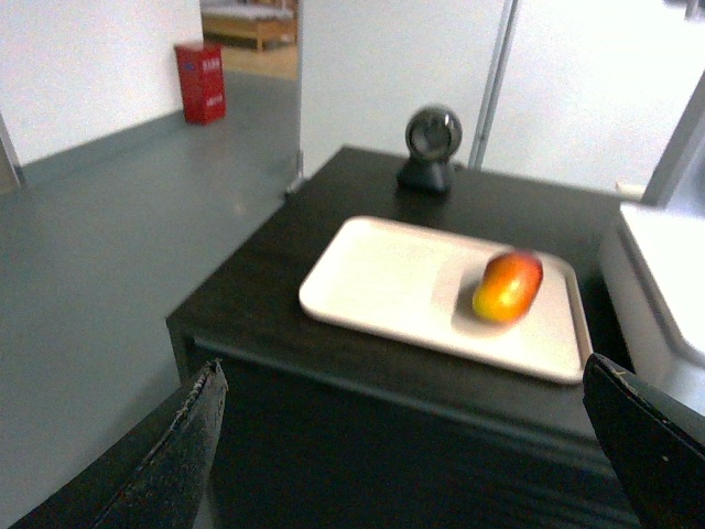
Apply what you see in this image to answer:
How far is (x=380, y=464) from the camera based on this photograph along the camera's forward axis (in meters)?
0.448

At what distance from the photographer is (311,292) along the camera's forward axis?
0.485 metres

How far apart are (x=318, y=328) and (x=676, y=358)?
30.9 cm

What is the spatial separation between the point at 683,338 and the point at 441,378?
0.195 m

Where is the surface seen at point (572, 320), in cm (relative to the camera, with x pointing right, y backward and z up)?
(23.2, -48.8, -5.0)

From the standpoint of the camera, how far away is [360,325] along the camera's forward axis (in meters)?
0.448

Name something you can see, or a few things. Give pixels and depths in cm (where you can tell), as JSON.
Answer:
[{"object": "red box", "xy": [201, 78]}, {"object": "mango", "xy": [508, 288], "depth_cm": 45.0}, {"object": "tray", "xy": [386, 276], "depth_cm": 53.1}]

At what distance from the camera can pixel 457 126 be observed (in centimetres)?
70.5

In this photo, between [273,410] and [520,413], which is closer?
[520,413]

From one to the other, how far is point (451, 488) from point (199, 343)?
288 mm

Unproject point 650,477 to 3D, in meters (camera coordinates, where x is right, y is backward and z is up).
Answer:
(0.053, -0.081, -0.037)

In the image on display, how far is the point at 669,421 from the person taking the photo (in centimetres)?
7.6

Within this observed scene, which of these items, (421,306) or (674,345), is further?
(421,306)

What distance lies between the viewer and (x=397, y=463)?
17.34 inches

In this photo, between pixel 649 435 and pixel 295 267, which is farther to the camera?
pixel 295 267

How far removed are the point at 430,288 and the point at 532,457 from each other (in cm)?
20.7

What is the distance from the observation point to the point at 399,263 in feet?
1.828

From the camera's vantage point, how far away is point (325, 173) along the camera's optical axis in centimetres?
77.2
